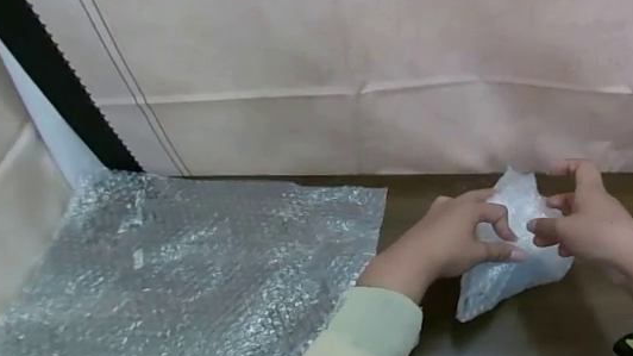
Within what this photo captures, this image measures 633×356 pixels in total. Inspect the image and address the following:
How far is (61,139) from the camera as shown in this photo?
0.765m

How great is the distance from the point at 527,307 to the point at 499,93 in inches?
11.46

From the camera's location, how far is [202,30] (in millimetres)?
636

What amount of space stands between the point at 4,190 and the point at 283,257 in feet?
1.026

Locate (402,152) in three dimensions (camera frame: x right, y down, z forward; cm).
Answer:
(11.7, -3.9, 76.4)

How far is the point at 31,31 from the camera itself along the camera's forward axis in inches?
25.36

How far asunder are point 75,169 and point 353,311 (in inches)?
19.06

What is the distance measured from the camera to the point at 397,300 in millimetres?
473

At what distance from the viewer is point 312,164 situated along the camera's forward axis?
79.4 centimetres

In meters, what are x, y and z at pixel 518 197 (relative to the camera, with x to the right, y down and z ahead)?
(0.224, 0.025, 0.601)

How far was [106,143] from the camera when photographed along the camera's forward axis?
78.5 centimetres

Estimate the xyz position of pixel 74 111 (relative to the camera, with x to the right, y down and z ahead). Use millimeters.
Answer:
(-279, -87, 735)

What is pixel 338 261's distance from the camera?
68.4cm

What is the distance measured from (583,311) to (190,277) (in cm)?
45.7

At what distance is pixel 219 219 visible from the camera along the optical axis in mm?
762

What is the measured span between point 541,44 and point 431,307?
1.167ft

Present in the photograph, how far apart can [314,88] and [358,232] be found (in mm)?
206

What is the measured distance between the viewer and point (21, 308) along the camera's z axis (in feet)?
2.300
